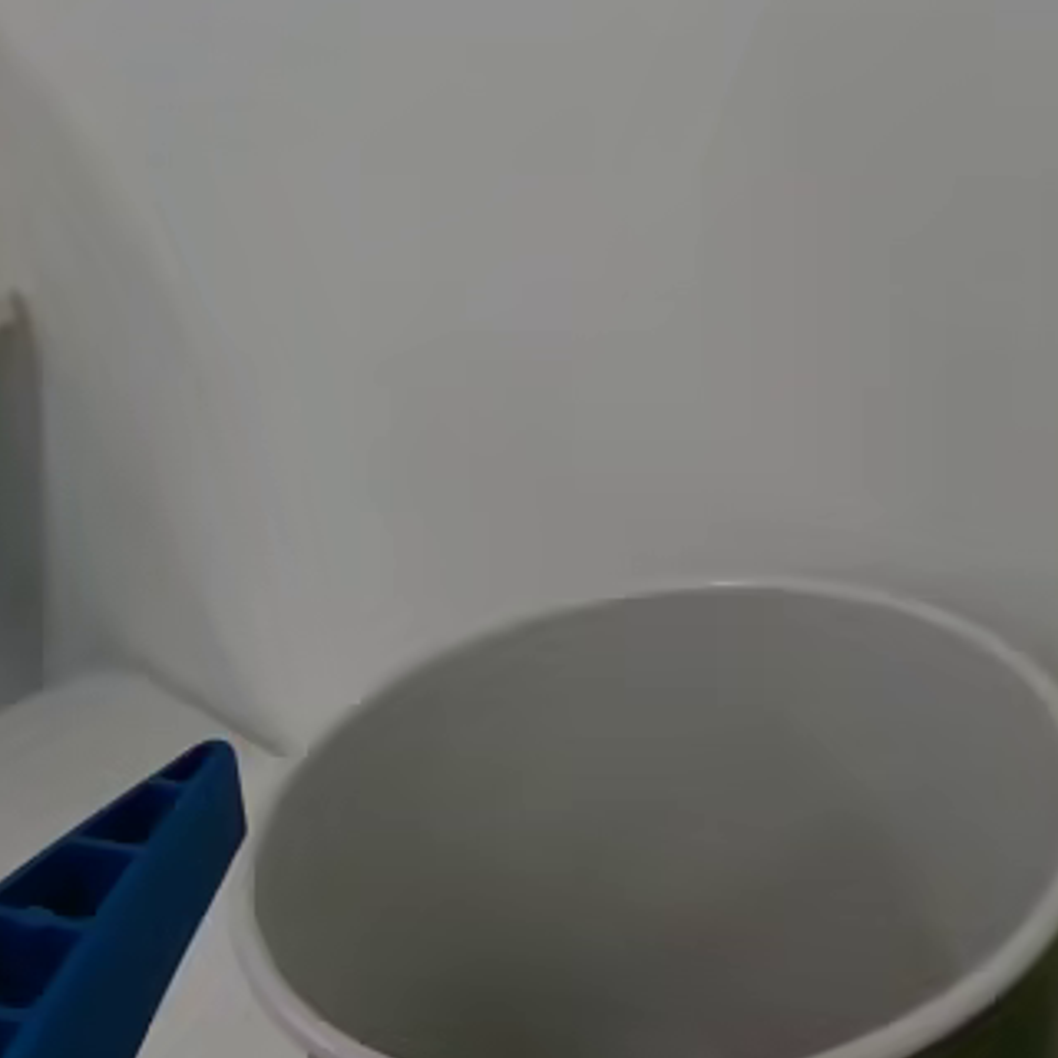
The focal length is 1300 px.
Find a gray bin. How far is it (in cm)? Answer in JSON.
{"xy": [682, 983], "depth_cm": 42.5}
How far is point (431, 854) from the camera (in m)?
0.378
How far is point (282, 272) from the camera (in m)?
0.581
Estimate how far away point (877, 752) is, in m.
0.389
